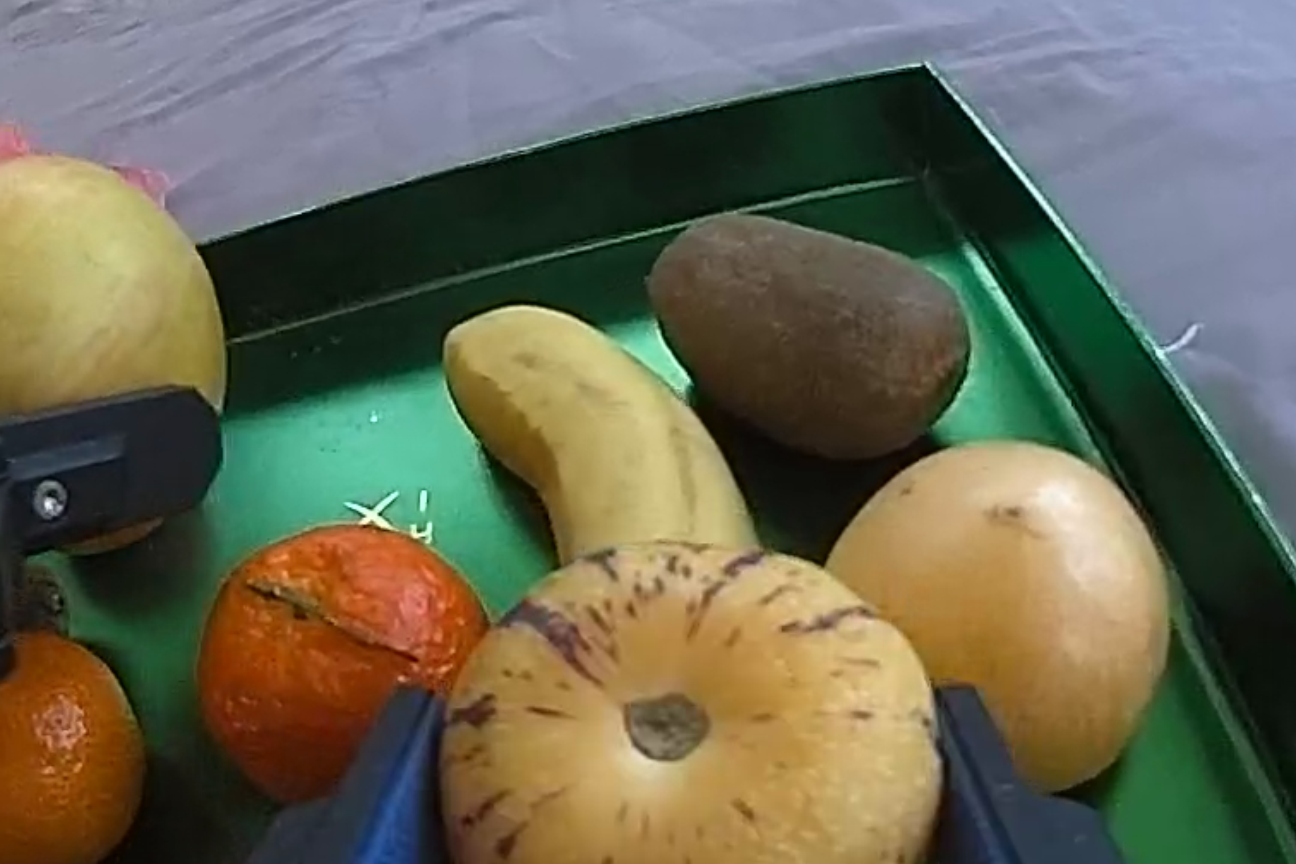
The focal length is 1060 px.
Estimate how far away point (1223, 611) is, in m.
0.15
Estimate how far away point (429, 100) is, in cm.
34.2
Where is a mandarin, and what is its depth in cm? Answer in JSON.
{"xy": [336, 616], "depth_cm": 14.6}
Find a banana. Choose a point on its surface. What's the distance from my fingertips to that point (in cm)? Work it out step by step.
Where the fingertips would meet: pixel (688, 722), depth: about 12.9 cm
Banana: pixel (612, 453), depth: about 16.5 cm
Ahead = object depth - fingertip depth = 16.5 - 12.9 = 3.6 cm
Right of the fingertips: about -1.2 cm
Down from the fingertips: about -3.3 cm
Total distance = sqrt(ahead^2 + right^2 + down^2) = sqrt(3.6^2 + (-1.2)^2 + (-3.3)^2) = 5.0 cm
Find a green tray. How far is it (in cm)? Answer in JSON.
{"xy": [1260, 786], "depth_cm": 13.1}
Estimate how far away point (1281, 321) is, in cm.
19.3
